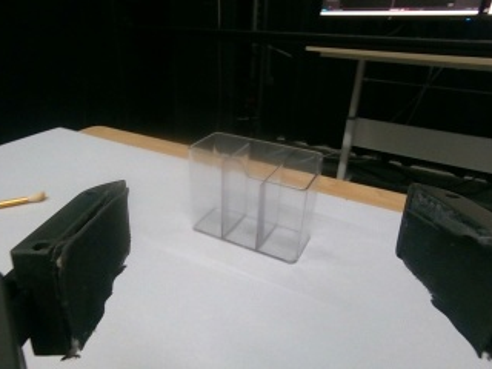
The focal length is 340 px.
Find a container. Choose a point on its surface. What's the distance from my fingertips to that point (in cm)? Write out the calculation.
Where the fingertips would meet: pixel (256, 203), depth ≈ 11.2 cm
Container: pixel (269, 166), depth ≈ 36.8 cm
Ahead = object depth - fingertip depth = 36.8 - 11.2 = 25.6 cm
Right of the fingertips ≈ 3.5 cm
Down from the fingertips ≈ -2.6 cm
Distance = sqrt(ahead^2 + right^2 + down^2) = sqrt(25.6^2 + 3.5^2 + (-2.6)^2) = 26.0 cm
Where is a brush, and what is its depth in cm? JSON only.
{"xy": [37, 197], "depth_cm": 43.3}
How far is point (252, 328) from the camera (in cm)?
26.9
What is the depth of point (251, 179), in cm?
32.0
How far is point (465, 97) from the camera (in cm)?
160.8
